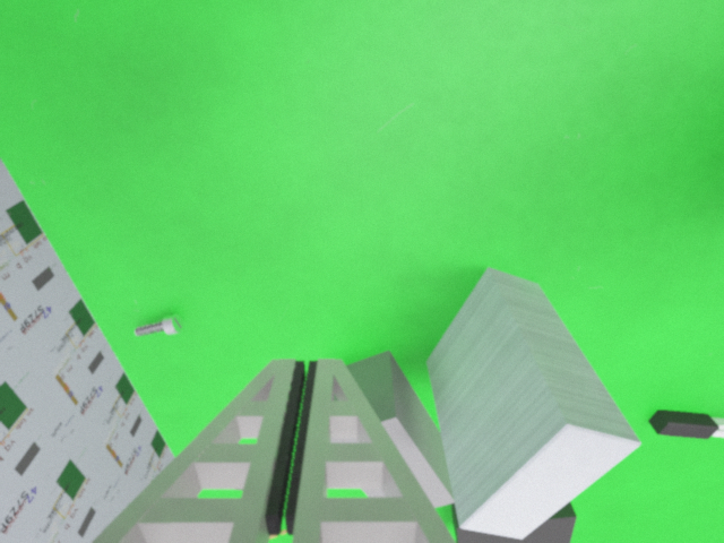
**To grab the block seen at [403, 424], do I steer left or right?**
Right!

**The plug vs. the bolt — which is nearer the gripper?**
It's the bolt.

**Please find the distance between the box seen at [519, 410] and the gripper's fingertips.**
114 mm.

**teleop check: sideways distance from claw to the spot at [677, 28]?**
Around 133 mm right.

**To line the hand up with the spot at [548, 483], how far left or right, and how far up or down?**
Go 82 mm right and 90 mm down.

